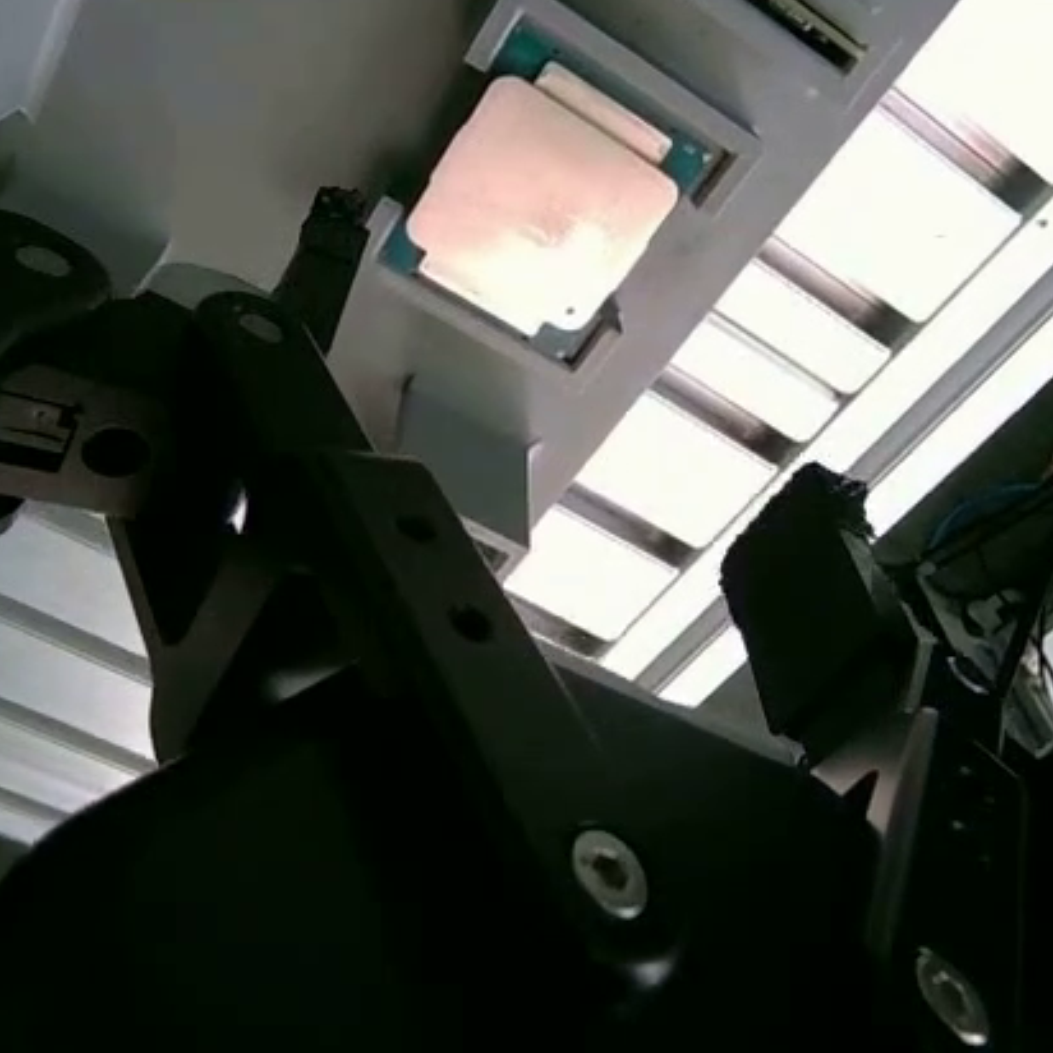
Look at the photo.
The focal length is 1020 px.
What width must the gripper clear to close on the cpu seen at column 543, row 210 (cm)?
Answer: 4.4
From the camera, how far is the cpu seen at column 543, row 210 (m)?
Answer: 0.198
